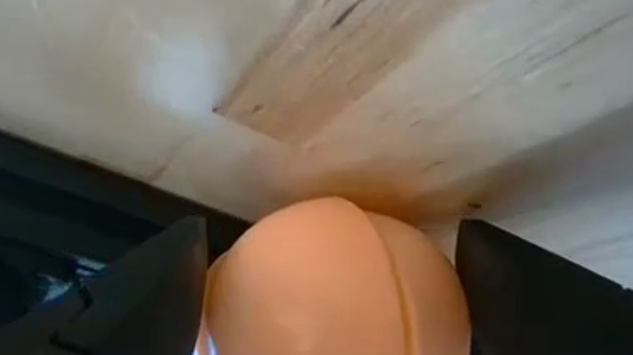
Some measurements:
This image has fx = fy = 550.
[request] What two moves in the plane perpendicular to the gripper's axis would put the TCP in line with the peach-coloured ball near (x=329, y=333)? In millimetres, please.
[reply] Left by 2 millimeters, then down by 8 millimeters
